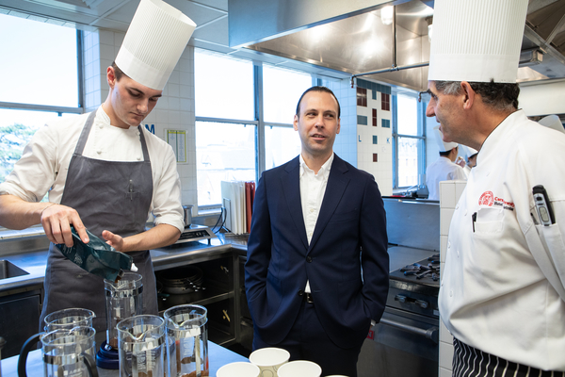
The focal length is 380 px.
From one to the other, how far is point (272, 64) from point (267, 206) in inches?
118

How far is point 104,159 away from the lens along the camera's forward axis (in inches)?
59.5

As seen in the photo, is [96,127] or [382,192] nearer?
[96,127]

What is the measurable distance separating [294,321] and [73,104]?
277cm

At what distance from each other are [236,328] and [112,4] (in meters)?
2.54

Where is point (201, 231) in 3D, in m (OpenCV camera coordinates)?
(-0.63, 0.34, 2.98)

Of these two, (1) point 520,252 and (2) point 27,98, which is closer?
(1) point 520,252

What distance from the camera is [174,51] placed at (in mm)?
1610

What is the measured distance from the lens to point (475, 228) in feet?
3.49

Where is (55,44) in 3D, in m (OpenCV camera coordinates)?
(-1.87, -1.18, 3.12)

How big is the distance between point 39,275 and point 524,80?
3.38 meters

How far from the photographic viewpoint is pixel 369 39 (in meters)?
2.05

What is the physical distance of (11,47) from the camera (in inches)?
115

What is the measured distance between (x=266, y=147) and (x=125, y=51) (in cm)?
337

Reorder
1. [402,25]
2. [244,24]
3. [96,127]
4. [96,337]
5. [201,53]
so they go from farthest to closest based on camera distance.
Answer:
[201,53] > [402,25] > [244,24] > [96,127] > [96,337]

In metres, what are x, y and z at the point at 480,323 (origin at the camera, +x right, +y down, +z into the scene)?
(0.56, 0.38, 1.06)

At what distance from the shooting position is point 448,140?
1.21 meters

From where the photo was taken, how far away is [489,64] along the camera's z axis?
1.16m

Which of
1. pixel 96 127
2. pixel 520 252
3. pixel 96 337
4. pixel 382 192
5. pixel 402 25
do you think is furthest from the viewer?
pixel 382 192

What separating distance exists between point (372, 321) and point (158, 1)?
1597 millimetres

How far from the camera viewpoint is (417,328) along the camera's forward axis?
205 centimetres

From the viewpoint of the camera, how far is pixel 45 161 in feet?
4.66

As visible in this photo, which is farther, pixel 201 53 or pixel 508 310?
pixel 201 53
